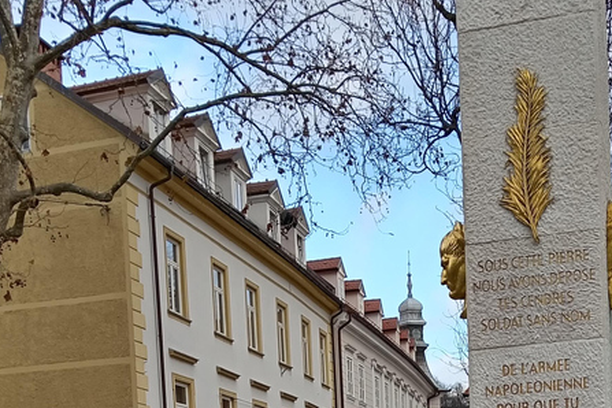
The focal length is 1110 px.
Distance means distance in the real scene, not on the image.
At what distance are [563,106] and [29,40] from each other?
12.7m

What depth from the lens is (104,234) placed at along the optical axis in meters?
22.7

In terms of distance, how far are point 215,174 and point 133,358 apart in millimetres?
9411

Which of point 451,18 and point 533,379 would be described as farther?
point 451,18

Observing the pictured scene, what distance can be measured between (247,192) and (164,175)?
31.5 ft

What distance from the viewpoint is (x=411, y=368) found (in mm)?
53712

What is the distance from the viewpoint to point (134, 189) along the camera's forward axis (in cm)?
2290

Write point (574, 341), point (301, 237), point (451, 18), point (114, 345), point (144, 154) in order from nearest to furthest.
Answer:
1. point (574, 341)
2. point (451, 18)
3. point (144, 154)
4. point (114, 345)
5. point (301, 237)

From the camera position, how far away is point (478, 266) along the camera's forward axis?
642 cm

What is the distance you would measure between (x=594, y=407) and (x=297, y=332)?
2812 cm

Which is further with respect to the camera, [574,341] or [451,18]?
[451,18]

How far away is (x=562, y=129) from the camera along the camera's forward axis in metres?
6.32

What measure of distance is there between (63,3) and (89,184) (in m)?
6.74

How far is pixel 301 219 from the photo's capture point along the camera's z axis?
3648 cm

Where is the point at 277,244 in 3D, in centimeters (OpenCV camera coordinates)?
(-81, 115, 3138)

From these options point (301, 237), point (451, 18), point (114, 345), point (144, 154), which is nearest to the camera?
point (451, 18)

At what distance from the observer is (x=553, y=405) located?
6.06 metres

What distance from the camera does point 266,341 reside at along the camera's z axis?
30626 millimetres

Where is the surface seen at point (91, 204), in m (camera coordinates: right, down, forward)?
(-3.75, 0.02, 19.58)

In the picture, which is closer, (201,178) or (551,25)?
(551,25)

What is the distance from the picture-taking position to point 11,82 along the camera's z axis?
17.3 metres

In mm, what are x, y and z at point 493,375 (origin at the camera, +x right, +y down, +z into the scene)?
(1071, 982, 6247)

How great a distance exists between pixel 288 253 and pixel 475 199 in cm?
2679
